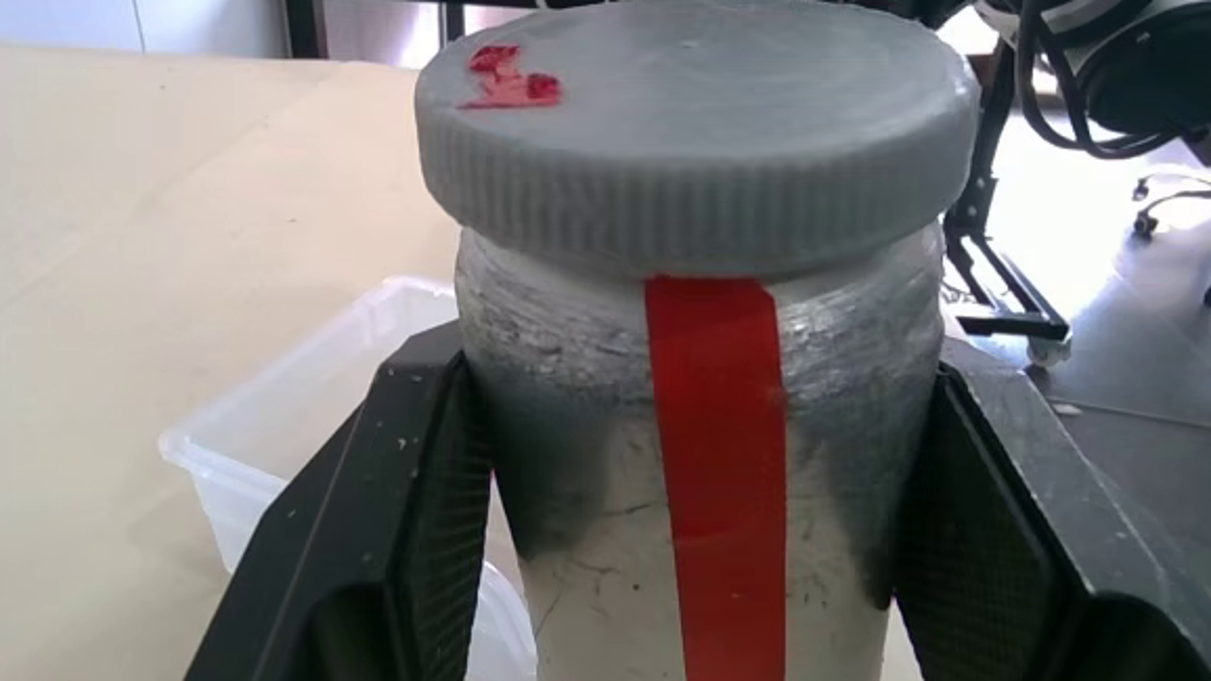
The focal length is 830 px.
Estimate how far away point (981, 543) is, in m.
0.067
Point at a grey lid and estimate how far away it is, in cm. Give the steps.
Position in the image: (730, 135)
Edge pixels: (420, 136), (973, 136)
Size in the image = 973 − 420 = 553 px
Real size ≈ 4.4 cm
Depth = focal length × real size / size in the image = 830 × 4.4 / 553 = 6.6 cm
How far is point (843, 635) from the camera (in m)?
0.079
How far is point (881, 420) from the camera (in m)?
0.069
